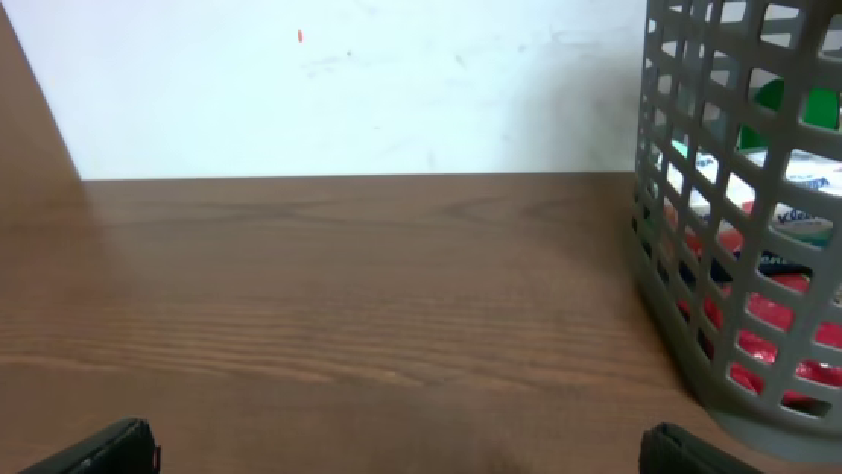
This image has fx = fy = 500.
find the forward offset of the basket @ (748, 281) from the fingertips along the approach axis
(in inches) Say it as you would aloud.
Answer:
five inches
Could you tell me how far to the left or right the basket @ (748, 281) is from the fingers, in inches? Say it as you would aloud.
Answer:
six inches to the right
